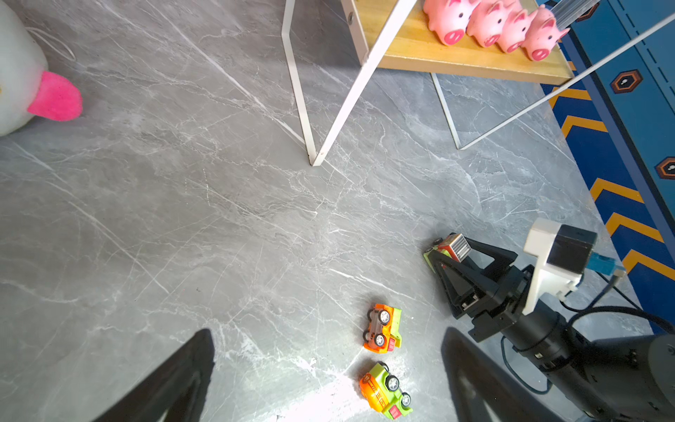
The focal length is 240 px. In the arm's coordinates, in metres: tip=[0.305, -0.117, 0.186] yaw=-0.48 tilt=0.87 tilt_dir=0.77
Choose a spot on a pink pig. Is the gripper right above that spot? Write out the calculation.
Pink pig: at (542, 37)
Spot straight below the gripper: (272, 313)
Offset right in the picture ~ 0.221 m
Offset up in the picture ~ 0.244 m
Picture right, in the arm's axes = (cos(yaw), sin(yaw)) = (cos(-0.48), sin(-0.48)) = (0.887, -0.462)
Picture up, in the arm's axes = (-sin(yaw), cos(yaw)) = (0.462, 0.887)
Move = offset right * picture right + offset up * picture up = 0.221 * (0.887, -0.462) + 0.244 * (0.462, 0.887) = (0.309, 0.114) m
Goal = tip + move = (0.305, -0.117) + (0.309, 0.114) = (0.614, -0.003) m
Distance to move = sqrt(0.309**2 + 0.114**2) = 0.329 m
Lined up (within 0.02 m)? 0.329 >= 0.02, so no
